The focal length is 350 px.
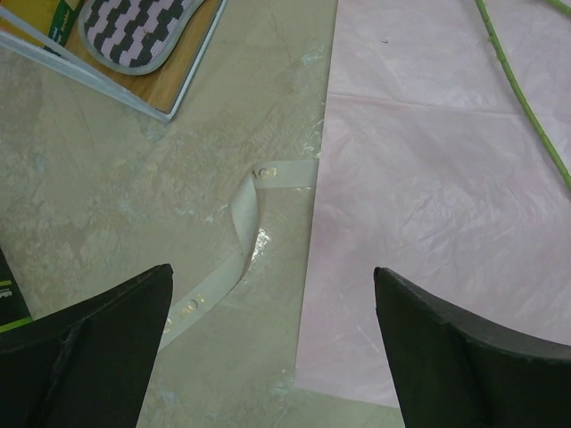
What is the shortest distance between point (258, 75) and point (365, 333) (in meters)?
0.254

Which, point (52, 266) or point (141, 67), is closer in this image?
point (141, 67)

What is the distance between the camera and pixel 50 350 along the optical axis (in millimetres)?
72

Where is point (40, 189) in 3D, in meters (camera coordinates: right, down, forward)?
(-0.247, -0.027, 0.338)

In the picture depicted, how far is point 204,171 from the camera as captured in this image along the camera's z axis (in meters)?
0.324

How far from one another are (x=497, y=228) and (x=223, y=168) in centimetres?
24.9

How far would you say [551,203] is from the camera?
0.294 metres

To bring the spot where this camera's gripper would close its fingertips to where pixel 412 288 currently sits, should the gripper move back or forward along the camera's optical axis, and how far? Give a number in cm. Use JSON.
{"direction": "back", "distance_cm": 3.3}

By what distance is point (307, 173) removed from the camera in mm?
316

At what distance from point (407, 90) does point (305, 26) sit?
4.32 inches

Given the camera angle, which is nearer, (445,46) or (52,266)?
(445,46)

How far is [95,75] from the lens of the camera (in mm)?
219

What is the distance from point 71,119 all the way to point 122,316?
1.019 ft

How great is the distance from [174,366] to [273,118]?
250mm

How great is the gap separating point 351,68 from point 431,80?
7.1 cm

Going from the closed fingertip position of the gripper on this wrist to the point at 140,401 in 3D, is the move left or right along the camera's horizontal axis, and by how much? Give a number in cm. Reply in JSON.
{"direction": "left", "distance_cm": 4.3}

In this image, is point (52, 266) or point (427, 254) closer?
point (427, 254)

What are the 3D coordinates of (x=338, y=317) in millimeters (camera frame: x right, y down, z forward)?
(42, 90, 311)

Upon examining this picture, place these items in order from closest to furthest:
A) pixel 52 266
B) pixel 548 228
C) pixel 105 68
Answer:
pixel 548 228, pixel 105 68, pixel 52 266

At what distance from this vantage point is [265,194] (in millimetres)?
319

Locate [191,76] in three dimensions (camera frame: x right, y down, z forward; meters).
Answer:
(-0.093, -0.131, 0.322)

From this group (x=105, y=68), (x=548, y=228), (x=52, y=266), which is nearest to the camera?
(x=548, y=228)

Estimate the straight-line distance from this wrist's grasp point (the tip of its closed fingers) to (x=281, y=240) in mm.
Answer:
170

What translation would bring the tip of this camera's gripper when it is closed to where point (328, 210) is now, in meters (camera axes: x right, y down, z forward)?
(0.042, -0.030, 0.163)

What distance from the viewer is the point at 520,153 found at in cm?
29.8

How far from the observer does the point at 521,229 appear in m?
0.296

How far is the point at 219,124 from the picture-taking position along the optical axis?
1.060ft
